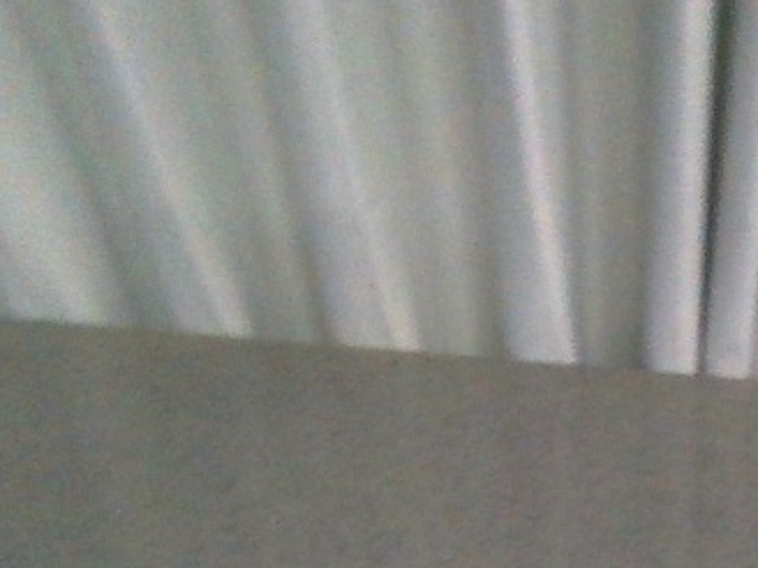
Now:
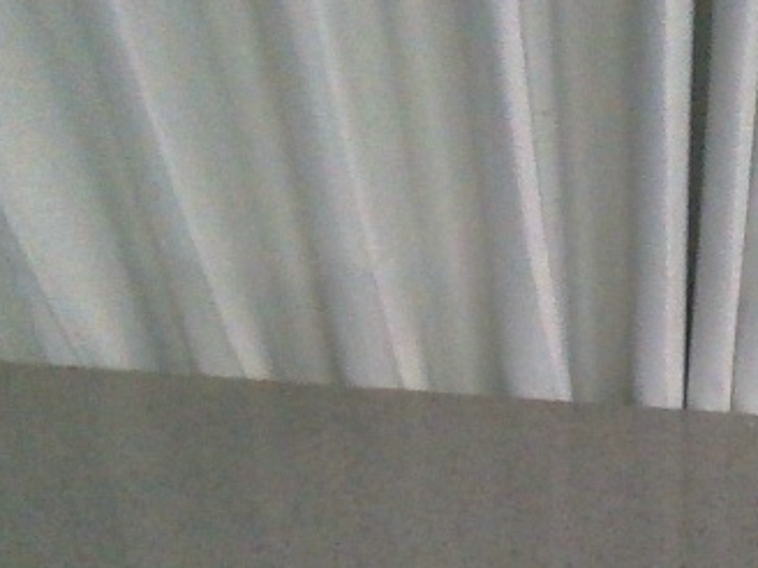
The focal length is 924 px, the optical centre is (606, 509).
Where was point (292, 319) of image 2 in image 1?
[274, 272]
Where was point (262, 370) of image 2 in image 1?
[241, 322]
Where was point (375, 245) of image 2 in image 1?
[362, 192]
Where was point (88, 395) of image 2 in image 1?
[56, 354]
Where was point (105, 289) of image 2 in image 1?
[72, 238]
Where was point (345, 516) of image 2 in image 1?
[327, 492]
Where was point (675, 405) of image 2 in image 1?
[690, 370]
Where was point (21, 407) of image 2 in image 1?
out of view
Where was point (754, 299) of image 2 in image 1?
out of view
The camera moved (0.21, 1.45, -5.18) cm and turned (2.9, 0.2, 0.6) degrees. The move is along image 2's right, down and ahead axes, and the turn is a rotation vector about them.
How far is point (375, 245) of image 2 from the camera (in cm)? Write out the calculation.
Match in image 1: (362, 192)
Lens distortion: small
Without the rotation = (362, 192) rotated by (-2.9, -0.2, -0.6) degrees = (359, 246)
Disparity in x = 359 − 375 = -16 px
Pixels from centre = 359 − 606 = -247 px
Depth = (focal length × move right − pixels from centre × move ahead) ÷ disparity = (924 × 0.21 − (-247) × (-5.18)) ÷ (-16) = (194.04 − 1279.46) ÷ (-16) = -1085.42 ÷ (-16) = 67.8 cm
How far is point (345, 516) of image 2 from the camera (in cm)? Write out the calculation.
Match in image 1: (327, 492)
Lens distortion: small
Without the rotation = (327, 492) rotated by (-2.9, -0.2, -0.6) degrees = (323, 542)
Disparity in y = 542 − 516 = 26 px
Pixels from centre = 542 − 509 = 33 px
Depth = (focal length × move down − pixels from centre × move ahead) ÷ disparity = (924 × 1.45 − 33 × (-5.18)) ÷ 26 = (1339.8 − (-170.94)) ÷ 26 = 1510.74 ÷ 26 = 58.1 cm
